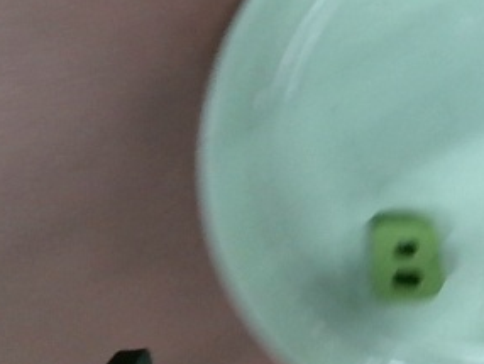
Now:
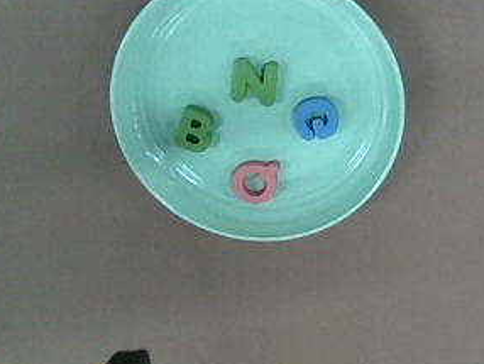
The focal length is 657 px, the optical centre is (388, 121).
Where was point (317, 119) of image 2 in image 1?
out of view
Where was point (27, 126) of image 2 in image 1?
[86, 356]
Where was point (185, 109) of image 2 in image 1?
[373, 224]
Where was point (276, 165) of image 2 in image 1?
out of view
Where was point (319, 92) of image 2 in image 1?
out of view
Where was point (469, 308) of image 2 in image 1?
out of view
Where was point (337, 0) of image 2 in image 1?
out of view
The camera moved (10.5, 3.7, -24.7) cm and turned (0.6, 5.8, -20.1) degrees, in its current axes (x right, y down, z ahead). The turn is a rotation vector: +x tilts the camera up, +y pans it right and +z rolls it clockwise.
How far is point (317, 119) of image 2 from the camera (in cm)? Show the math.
In image 1: out of view, so can't triangulate
Depth by eye ≈ 46.3 cm
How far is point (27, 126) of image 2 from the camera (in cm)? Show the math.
In image 1: (86, 356)
Lens distortion: small
Corrected for the turn = (86, 356) rotated by (-0.6, -5.8, 20.1) degrees = (-68, 240)
Shift in y = 240 - 126 = 114 px
Pixels from centre = 240 - 121 = 119 px
Depth = (focal length × move down - pixels from centre × move ahead) / shift = (657 × 3.7 - 119 × (-24.7)) / 114 = (2430.9 - (-2939.3)) / 114 = 5370.2 / 114 = 47.1 cm
